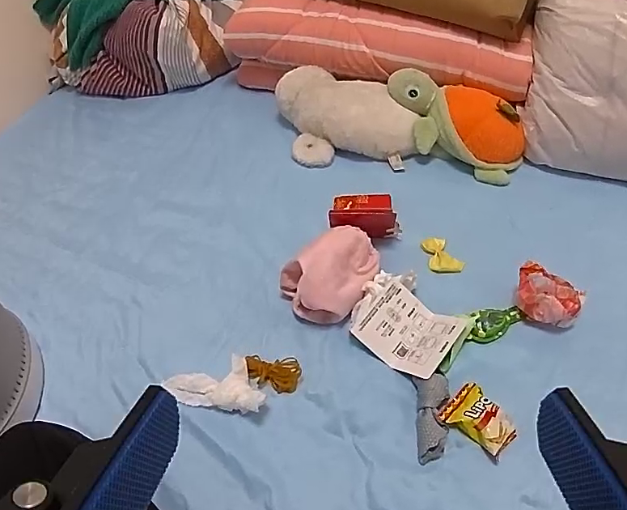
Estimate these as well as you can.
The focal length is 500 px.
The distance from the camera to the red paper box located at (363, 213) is 64.3 cm.
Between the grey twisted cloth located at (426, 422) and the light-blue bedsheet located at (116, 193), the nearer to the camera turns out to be the grey twisted cloth.
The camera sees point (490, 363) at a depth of 56.2 cm.
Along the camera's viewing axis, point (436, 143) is 81.2 cm out.
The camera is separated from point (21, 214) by 85.7 cm.
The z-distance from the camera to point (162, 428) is 11.0 cm.
